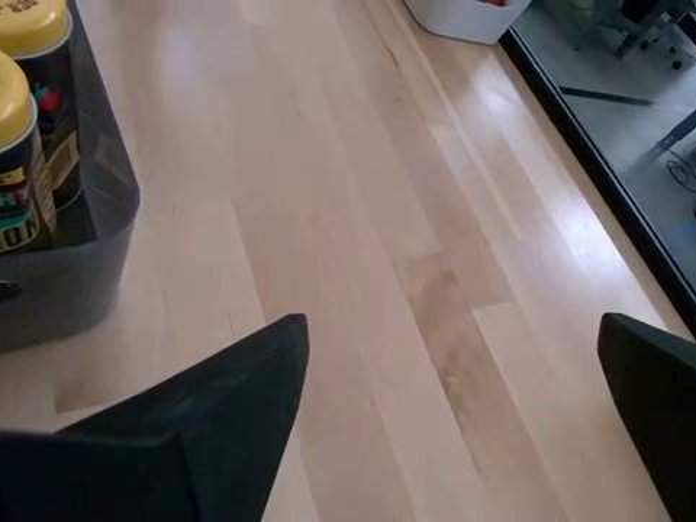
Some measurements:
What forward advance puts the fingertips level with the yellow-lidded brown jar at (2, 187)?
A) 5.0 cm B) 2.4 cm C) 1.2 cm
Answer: A)
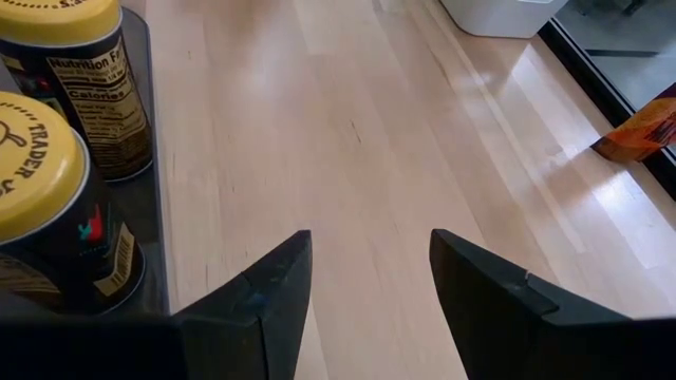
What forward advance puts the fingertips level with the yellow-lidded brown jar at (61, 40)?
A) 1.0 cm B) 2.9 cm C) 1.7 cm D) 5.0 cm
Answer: D)
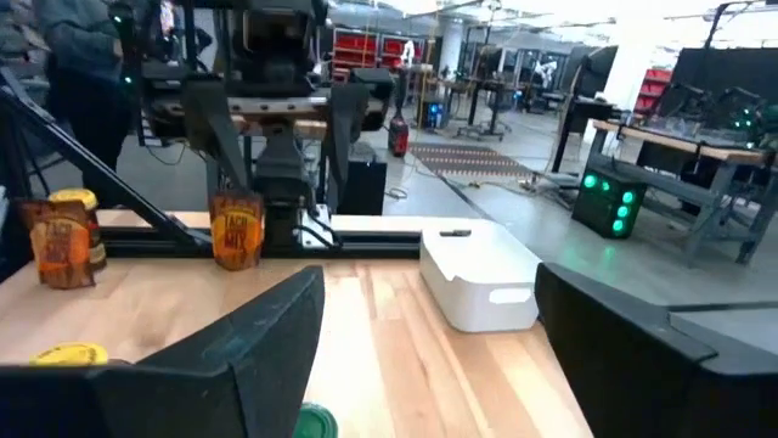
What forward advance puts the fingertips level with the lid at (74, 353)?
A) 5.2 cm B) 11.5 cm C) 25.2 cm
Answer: B)
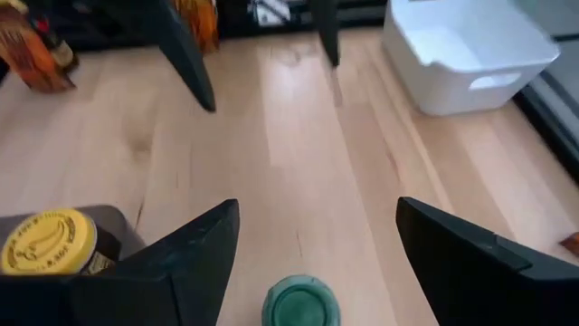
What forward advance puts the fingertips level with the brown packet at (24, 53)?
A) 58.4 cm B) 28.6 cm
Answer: B)
